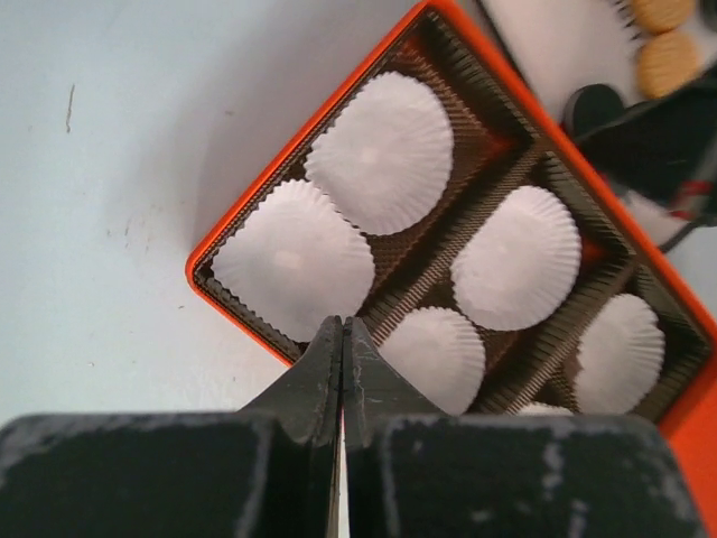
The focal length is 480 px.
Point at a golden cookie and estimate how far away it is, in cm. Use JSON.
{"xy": [668, 61], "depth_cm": 33.7}
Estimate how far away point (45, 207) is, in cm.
26.2
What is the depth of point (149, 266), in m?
0.280
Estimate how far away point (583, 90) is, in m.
0.323
